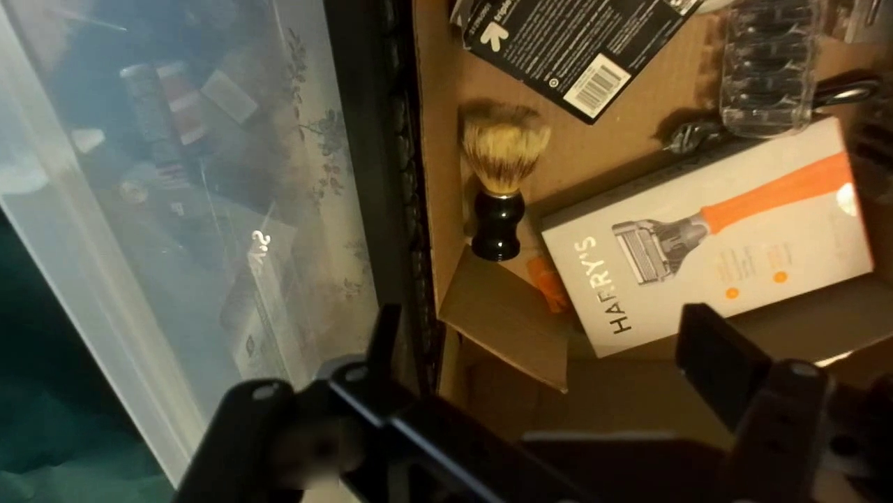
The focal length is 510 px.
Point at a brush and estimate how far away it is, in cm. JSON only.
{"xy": [506, 131], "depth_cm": 32.4}
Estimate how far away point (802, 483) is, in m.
0.075
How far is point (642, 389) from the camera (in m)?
0.399
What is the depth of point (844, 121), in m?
0.325
